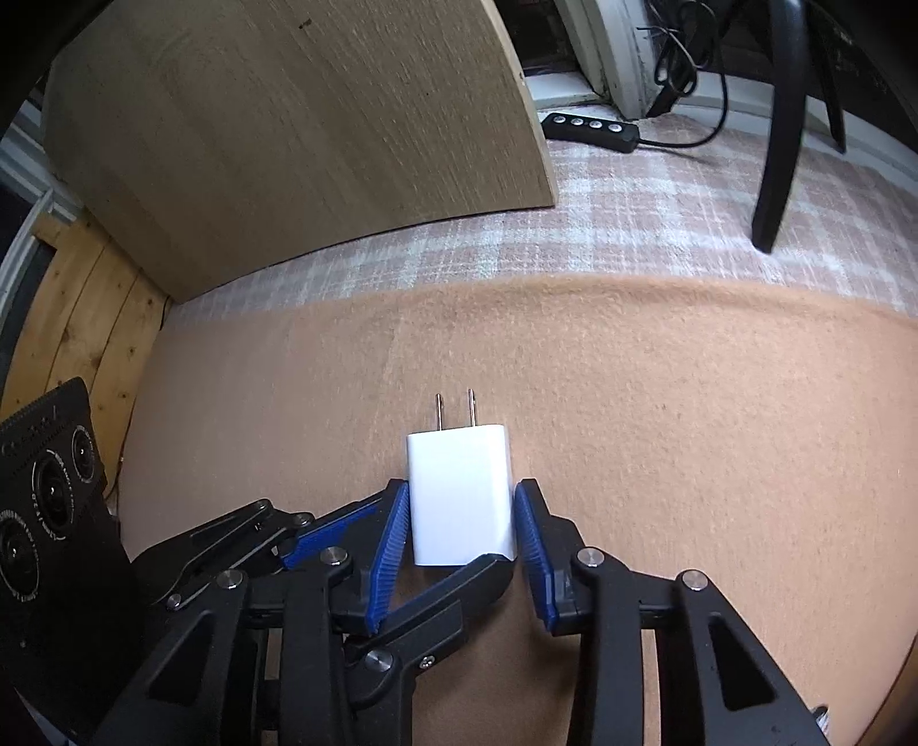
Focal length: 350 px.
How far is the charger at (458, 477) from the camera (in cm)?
12.1
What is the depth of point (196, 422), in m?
0.28
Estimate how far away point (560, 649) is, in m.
0.10
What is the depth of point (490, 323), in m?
0.17
